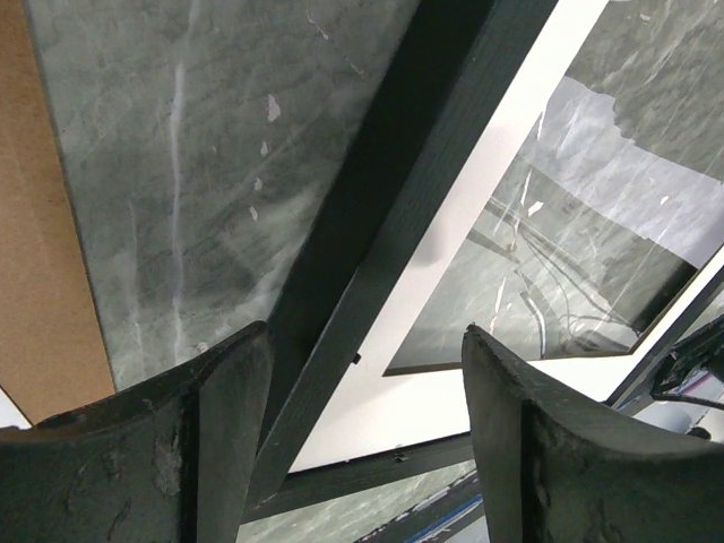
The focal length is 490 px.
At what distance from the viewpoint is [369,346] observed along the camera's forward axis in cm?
19.6

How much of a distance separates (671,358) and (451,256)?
1.365ft

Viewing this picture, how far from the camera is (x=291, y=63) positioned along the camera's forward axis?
12.1 cm

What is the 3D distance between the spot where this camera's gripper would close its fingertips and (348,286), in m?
0.016

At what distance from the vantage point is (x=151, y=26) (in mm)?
102

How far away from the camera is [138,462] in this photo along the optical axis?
70 mm

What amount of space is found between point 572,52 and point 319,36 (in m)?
0.091

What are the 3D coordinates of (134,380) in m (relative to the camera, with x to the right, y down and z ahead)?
(-0.072, 0.035, 0.157)

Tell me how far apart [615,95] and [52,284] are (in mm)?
203

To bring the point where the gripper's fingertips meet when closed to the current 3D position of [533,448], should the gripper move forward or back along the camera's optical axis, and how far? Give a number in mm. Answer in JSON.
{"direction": "back", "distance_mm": 72}

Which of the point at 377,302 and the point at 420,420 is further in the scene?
the point at 420,420

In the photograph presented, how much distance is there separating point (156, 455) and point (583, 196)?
0.208 meters

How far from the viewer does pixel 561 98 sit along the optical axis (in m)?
0.175

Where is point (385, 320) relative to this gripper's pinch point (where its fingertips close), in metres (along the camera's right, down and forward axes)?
(0.008, 0.001, 0.040)

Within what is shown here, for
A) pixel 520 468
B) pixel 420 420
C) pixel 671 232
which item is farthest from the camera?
pixel 671 232

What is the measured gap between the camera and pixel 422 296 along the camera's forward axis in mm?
196

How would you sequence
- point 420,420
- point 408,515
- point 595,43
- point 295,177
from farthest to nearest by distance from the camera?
1. point 408,515
2. point 420,420
3. point 595,43
4. point 295,177

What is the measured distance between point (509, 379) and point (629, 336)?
336mm

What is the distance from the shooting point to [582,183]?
215 millimetres

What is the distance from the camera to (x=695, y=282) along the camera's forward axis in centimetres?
37.1

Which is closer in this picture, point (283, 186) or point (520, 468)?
point (520, 468)

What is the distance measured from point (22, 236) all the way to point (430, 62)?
0.357 ft

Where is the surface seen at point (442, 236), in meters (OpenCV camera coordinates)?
(0.030, -0.013, 0.177)

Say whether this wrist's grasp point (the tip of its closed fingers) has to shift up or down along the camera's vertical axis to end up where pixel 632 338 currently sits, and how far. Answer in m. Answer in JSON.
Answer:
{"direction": "down", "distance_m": 0.037}

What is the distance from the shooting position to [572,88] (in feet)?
0.573

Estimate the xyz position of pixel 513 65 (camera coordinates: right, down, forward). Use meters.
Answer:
(0.045, -0.062, 0.143)

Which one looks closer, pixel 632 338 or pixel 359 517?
pixel 359 517
